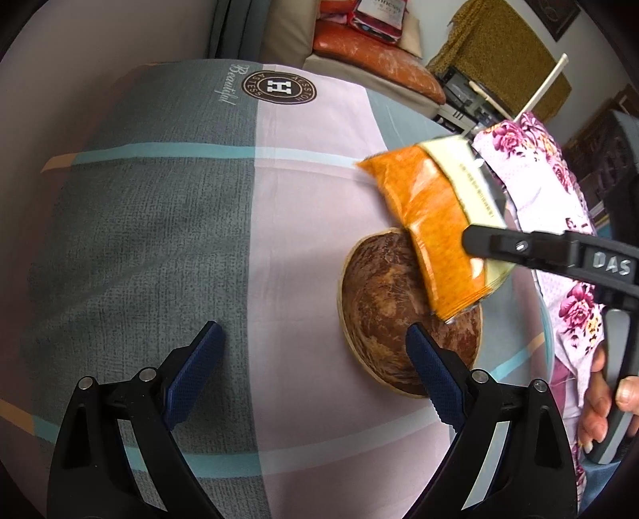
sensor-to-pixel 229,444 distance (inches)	4
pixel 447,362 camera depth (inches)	3
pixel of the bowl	383,304
